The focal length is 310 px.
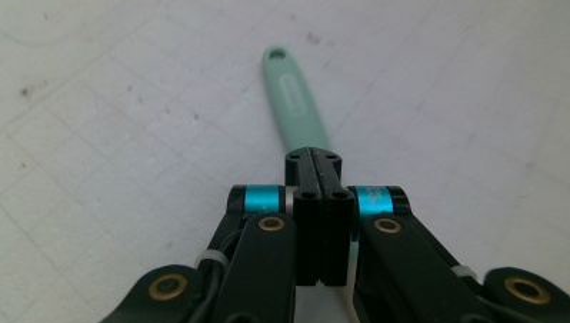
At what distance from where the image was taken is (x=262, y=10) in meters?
0.17

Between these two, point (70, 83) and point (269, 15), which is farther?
point (269, 15)

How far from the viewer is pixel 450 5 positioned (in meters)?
0.17

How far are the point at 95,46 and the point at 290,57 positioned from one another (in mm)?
106

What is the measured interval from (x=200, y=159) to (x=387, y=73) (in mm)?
97

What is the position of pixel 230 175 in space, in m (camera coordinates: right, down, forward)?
(-0.022, 0.006, 0.126)

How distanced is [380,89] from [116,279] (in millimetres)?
134

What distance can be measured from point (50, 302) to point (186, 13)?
0.15m

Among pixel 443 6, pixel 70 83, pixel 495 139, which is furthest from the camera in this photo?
pixel 443 6

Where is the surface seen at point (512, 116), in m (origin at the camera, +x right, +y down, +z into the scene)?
(0.100, -0.020, 0.137)

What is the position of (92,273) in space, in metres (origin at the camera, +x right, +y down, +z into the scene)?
(-0.069, 0.040, 0.109)

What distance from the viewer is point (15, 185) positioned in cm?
12.6

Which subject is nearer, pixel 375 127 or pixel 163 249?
pixel 163 249

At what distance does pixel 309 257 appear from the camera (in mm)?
78

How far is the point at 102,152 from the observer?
0.13 m

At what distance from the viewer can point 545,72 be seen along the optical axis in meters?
0.15

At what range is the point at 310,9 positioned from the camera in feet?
0.57

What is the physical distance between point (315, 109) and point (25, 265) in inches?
5.03

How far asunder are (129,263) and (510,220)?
140mm

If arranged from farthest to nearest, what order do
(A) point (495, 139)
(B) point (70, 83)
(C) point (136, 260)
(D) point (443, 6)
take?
(D) point (443, 6)
(B) point (70, 83)
(A) point (495, 139)
(C) point (136, 260)

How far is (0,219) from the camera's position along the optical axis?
0.392 ft

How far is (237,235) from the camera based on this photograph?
73mm

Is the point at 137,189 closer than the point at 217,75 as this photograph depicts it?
Yes
